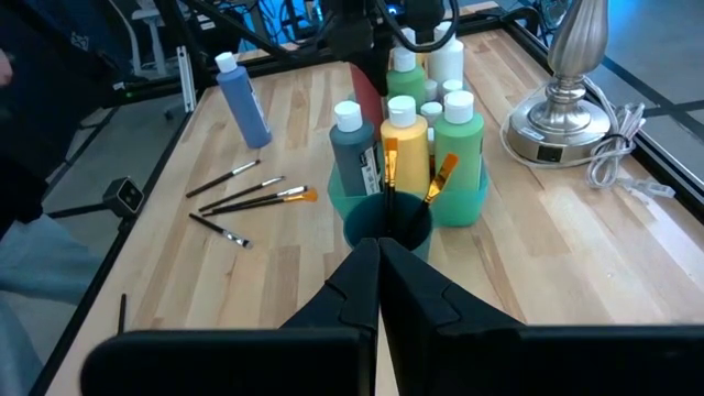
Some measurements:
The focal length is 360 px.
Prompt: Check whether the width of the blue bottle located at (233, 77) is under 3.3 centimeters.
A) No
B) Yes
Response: A) No

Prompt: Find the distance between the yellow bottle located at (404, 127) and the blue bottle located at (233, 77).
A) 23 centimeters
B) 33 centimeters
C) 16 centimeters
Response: B) 33 centimeters

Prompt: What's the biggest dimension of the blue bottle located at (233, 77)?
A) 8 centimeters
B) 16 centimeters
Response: B) 16 centimeters

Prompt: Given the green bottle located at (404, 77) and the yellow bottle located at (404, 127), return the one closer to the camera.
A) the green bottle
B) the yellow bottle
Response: B) the yellow bottle

